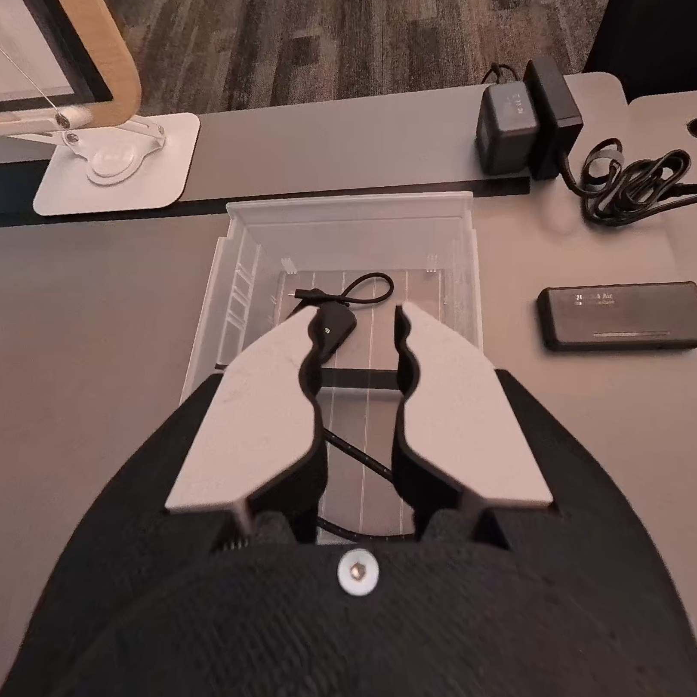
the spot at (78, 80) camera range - 30 cm.
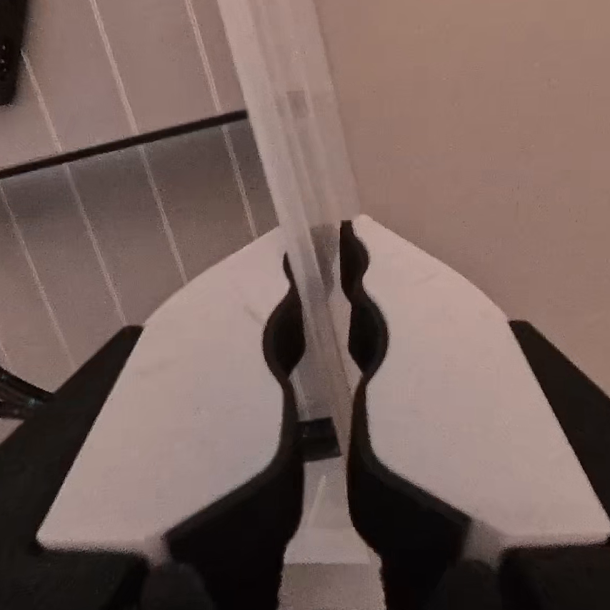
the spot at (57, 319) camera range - 26 cm.
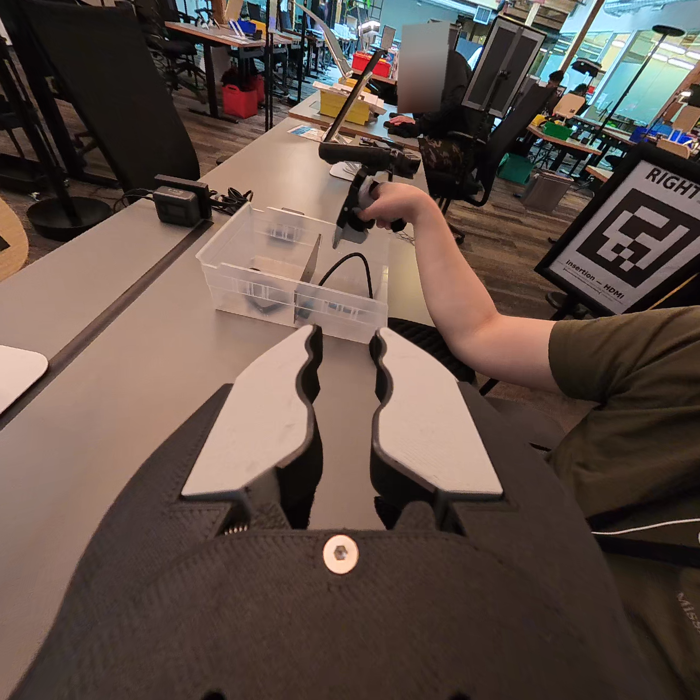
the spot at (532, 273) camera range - 248 cm.
